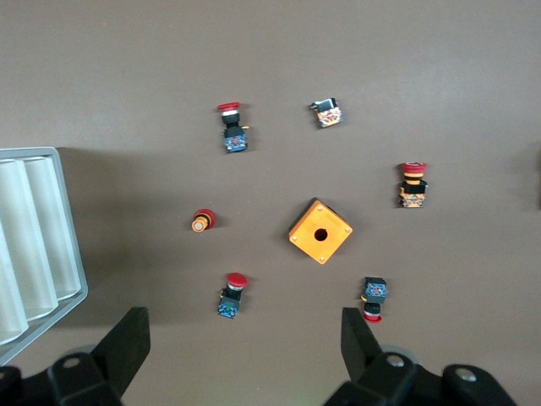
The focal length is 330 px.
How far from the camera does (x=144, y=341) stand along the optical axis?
149mm

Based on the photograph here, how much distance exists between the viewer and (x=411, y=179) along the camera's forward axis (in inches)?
21.48

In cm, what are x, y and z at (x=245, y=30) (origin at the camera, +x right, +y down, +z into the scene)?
(-4.4, -28.3, 52.4)

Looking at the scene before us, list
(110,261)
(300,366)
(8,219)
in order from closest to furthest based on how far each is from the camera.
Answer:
(8,219) → (110,261) → (300,366)

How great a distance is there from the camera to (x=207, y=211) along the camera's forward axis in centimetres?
58.4

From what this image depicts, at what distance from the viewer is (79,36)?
0.530 m

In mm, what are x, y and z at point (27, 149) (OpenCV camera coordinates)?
(-386, -90, 511)

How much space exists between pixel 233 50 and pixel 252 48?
30 mm

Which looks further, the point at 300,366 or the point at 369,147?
the point at 300,366

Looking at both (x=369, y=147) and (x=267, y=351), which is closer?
(x=369, y=147)

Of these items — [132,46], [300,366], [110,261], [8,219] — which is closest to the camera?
[8,219]

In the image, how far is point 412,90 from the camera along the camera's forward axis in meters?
0.539

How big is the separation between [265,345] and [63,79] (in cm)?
60.1

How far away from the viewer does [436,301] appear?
0.619 m

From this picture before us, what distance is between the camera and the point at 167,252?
608 millimetres

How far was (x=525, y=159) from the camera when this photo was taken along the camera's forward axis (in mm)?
559

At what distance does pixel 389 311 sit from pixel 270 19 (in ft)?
1.833

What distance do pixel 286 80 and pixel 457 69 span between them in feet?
0.916

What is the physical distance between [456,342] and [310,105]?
1.749ft

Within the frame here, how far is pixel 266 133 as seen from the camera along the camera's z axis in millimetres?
558

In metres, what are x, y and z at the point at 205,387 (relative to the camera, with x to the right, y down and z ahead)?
(-0.138, 0.373, 0.671)

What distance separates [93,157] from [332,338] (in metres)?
0.557
